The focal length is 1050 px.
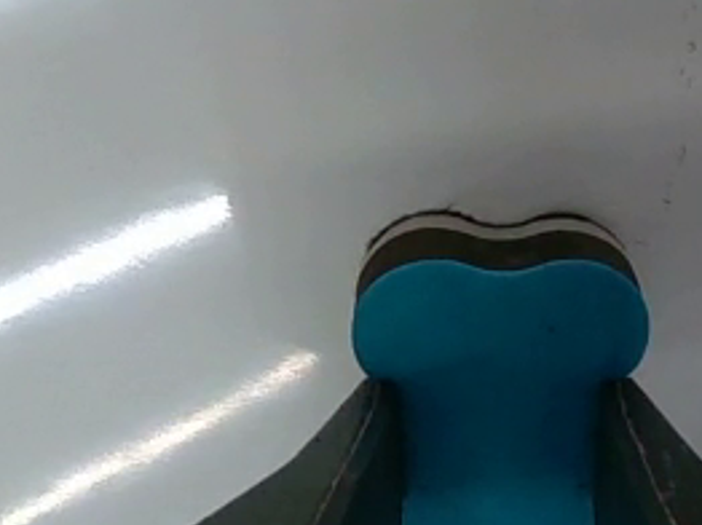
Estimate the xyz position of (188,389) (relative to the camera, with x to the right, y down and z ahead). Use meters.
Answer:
(-0.024, 0.020, 0.167)

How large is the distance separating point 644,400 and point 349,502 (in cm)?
4.5

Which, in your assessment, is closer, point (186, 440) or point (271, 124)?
point (271, 124)

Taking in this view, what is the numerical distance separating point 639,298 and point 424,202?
0.118ft

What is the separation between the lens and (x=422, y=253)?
14.0 centimetres

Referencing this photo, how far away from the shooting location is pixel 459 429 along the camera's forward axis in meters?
0.145

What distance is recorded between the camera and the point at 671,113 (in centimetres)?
14.8

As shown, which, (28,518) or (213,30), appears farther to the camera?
(28,518)

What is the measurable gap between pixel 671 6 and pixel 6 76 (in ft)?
0.297

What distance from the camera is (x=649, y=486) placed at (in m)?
0.098

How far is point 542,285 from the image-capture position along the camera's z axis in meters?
0.135

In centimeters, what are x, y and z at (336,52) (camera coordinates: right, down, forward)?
(-0.2, -2.9, 14.5)

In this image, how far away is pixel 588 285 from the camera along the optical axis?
13.5 cm

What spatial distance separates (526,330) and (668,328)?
36 mm

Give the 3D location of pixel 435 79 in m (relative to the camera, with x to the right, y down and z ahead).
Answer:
(0.012, -0.026, 0.146)

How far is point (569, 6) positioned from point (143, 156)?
6.3 cm

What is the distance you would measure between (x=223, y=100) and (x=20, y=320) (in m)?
0.046

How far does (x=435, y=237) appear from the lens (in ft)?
0.471

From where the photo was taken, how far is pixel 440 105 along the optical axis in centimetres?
14.8

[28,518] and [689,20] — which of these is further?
[28,518]

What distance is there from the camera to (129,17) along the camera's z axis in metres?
0.144
